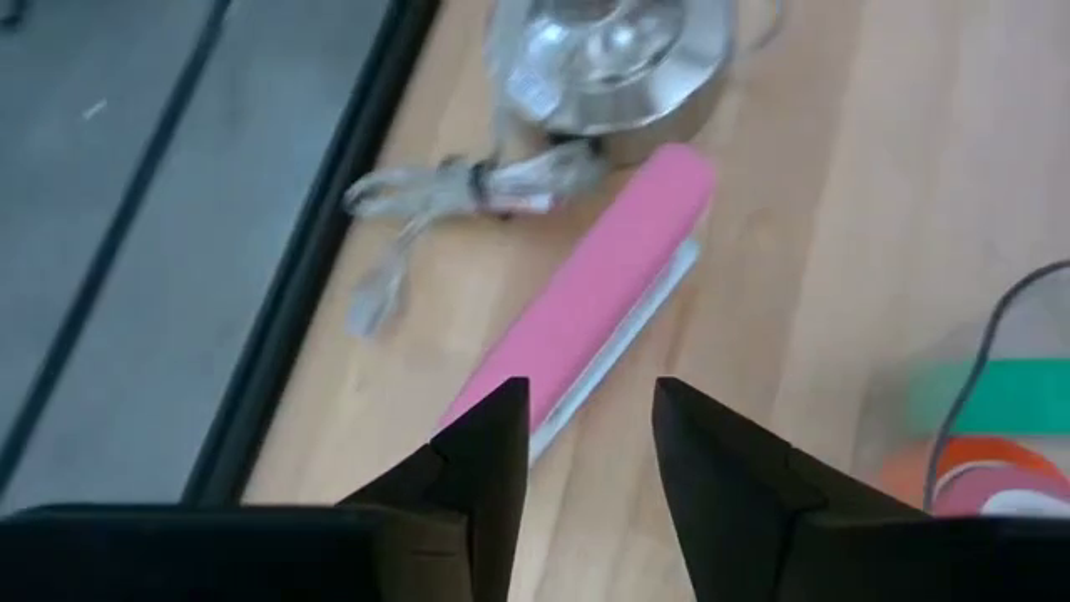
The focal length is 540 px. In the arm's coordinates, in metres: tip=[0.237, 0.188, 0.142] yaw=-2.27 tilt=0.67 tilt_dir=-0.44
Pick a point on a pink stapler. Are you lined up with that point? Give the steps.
Pink stapler: pixel (559, 348)
Where the gripper would land, going straight down: (628, 441)
Gap right in the image ~ -0.020 m
Gap up in the image ~ 0.030 m
Image right, in the arm's axes = (cos(yaw), sin(yaw)) = (cos(-2.27), sin(-2.27)) = (-0.644, -0.765)
Image up, in the arm's axes = (-sin(yaw), cos(yaw)) = (0.765, -0.644)
Move = gap right * image right + gap up * image up = -0.020 * (-0.644, -0.765) + 0.030 * (0.765, -0.644) = (0.036, -0.004) m
New position = tip + move = (0.237, 0.188) + (0.036, -0.004) = (0.273, 0.184) m
Length of the move = sqrt(0.036**2 + (-0.004)**2) = 0.036 m
Lined up (within 0.02 m)? 0.036 >= 0.02, so no
